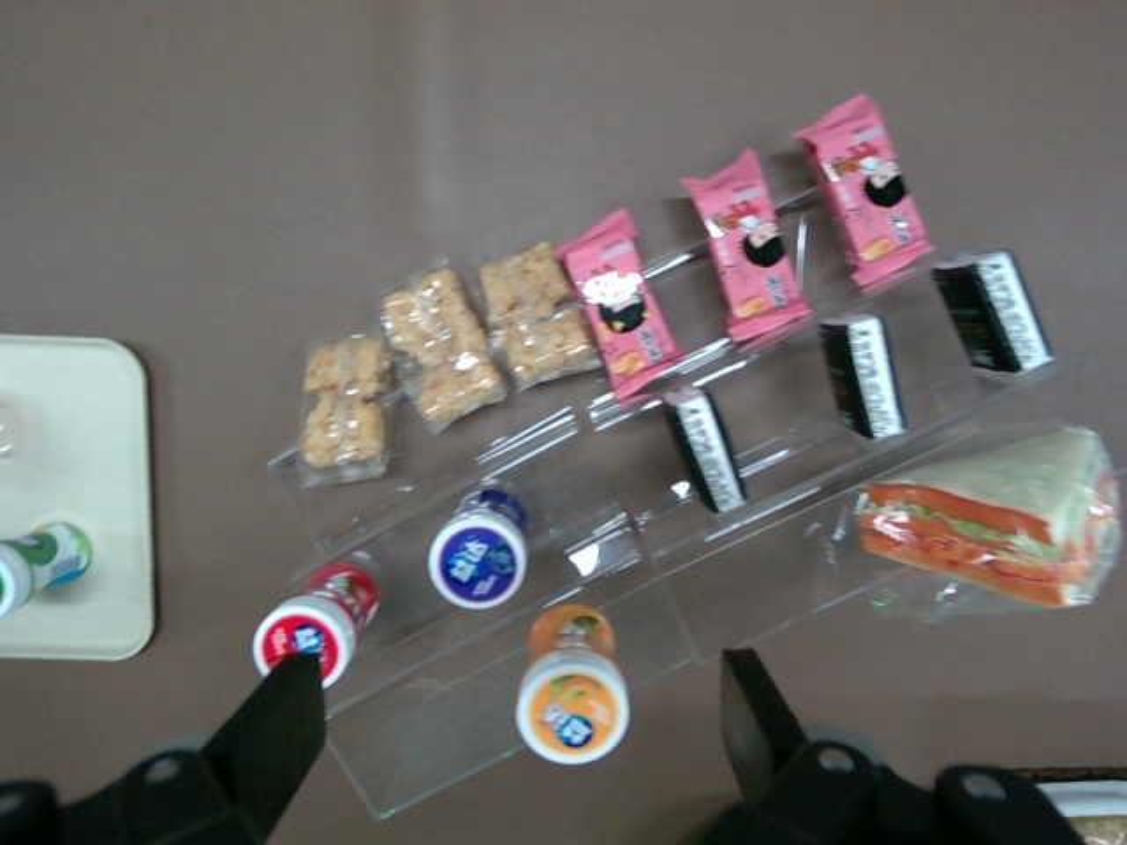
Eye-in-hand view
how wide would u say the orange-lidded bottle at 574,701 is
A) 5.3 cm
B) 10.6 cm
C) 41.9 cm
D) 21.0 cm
A) 5.3 cm
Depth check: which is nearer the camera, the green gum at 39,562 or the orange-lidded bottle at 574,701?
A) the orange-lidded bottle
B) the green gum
A) the orange-lidded bottle
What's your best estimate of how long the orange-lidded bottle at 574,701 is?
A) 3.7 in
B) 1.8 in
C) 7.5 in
A) 3.7 in
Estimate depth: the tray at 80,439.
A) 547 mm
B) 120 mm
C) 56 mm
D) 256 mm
A) 547 mm
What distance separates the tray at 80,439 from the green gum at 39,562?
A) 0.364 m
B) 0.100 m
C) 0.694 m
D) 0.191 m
B) 0.100 m
